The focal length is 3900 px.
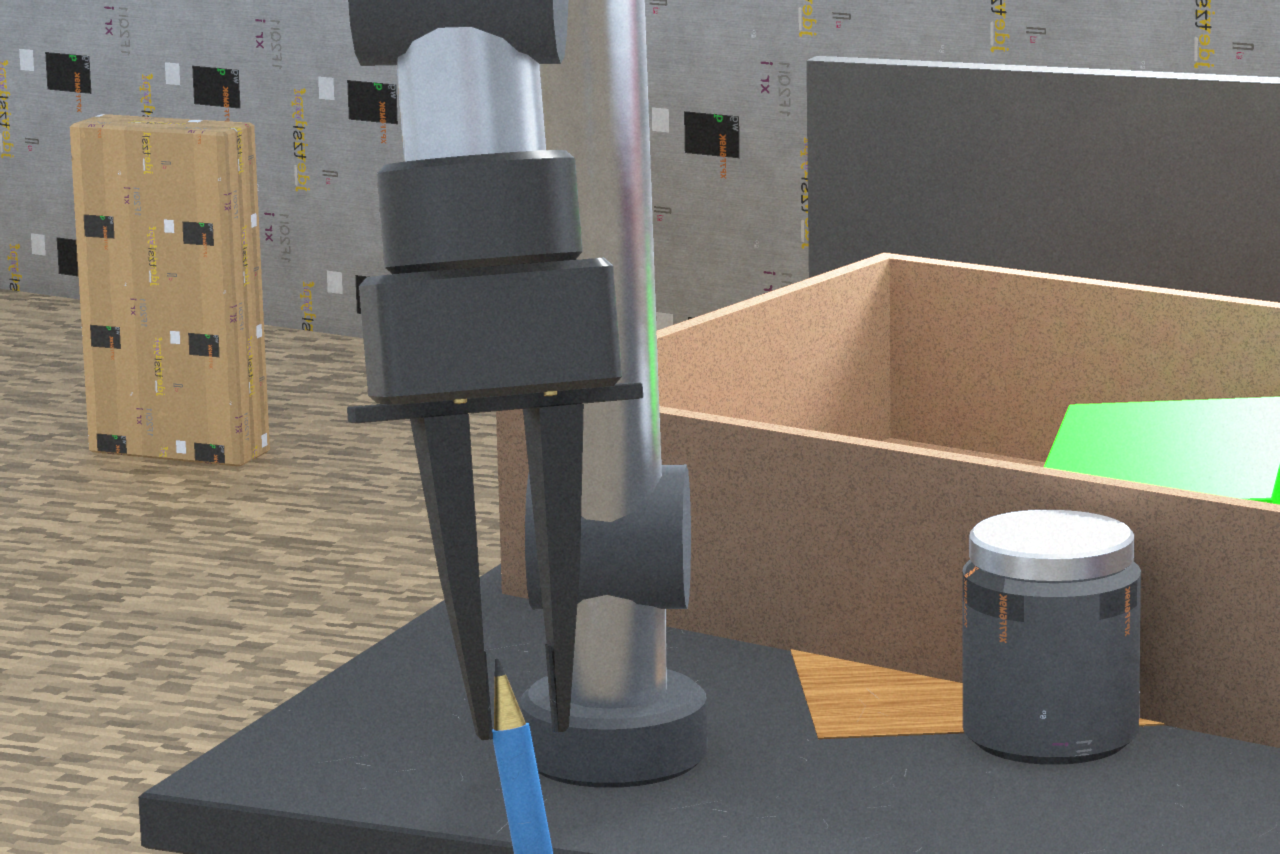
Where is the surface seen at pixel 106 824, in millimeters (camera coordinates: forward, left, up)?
(4018, 550, -410)

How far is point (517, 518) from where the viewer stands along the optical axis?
2.166m

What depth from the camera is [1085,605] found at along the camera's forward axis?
6.118ft

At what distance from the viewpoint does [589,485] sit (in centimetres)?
184.6

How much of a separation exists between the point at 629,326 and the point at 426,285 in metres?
0.392

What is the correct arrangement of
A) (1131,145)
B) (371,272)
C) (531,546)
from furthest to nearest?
1. (371,272)
2. (1131,145)
3. (531,546)

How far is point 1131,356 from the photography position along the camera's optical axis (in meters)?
2.363

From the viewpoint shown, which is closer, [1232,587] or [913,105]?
[1232,587]

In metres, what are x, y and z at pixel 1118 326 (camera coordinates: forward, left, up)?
(2.363, -0.290, 0.061)

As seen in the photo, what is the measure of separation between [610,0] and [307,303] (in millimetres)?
4422

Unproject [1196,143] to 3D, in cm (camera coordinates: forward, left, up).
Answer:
(256.8, -36.7, 18.7)

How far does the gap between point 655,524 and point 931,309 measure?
2.057 ft

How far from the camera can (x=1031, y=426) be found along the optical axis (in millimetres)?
2416

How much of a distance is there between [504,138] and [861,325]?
101.8cm

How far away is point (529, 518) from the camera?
1.856m

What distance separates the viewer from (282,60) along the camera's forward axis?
6050 mm

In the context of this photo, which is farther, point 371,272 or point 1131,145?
point 371,272

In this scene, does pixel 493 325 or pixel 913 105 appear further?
pixel 913 105

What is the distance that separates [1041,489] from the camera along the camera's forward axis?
1.958 meters

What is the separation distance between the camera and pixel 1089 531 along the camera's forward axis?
189.7 centimetres

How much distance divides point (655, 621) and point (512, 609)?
28.5cm

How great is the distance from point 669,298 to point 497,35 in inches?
170.04

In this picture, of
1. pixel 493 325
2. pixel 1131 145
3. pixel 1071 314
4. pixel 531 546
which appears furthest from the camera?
pixel 1131 145
